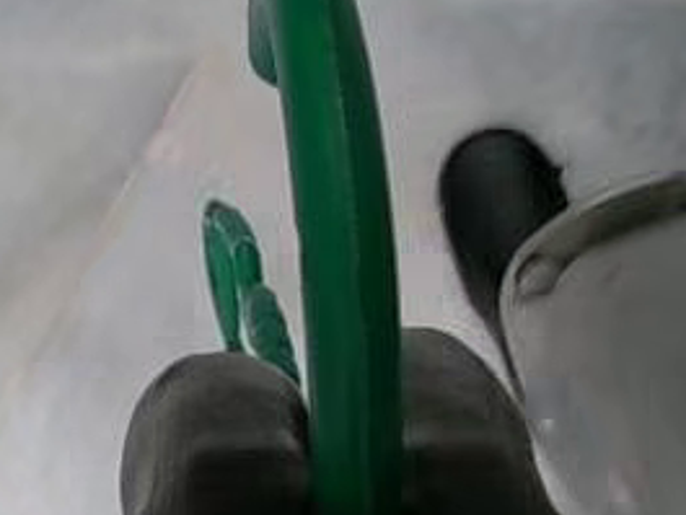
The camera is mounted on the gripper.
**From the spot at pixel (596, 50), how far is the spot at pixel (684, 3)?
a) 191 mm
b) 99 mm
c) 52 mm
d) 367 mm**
c

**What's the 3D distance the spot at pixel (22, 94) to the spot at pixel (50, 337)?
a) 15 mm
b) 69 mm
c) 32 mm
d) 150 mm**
d

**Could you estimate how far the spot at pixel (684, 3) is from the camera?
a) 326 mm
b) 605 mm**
b

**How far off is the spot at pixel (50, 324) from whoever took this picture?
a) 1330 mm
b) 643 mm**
b

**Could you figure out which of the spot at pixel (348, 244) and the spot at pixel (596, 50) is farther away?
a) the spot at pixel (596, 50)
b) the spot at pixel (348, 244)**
a

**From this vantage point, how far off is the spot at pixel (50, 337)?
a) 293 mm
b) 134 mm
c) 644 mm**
c

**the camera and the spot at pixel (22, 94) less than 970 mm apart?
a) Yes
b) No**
a

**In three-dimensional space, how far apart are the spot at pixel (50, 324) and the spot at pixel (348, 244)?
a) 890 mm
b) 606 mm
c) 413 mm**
b

